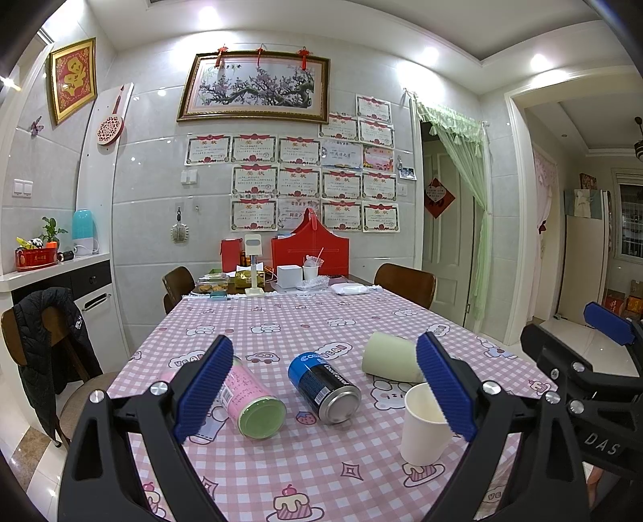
> From where the camera is, is point (314, 324) the more distant one compared to point (486, 277)?
No
> What distance separates point (131, 182) from the camera? No need to be exact. Answer in a sentence.
Point (131, 182) sits 1.1 metres from the camera.
> Of the two, point (336, 162) and point (449, 212), which is closest to the camera? Answer in a sentence.
Of point (336, 162) and point (449, 212), the shallower in depth is point (336, 162).
> Taking 3 metres as the threshold, is point (257, 130) beyond it from the camera?
No
> What's the distance to point (246, 66) from the camera position? No need to be exact. Answer in a sentence.
The estimated depth of point (246, 66) from the camera is 1.2 metres.
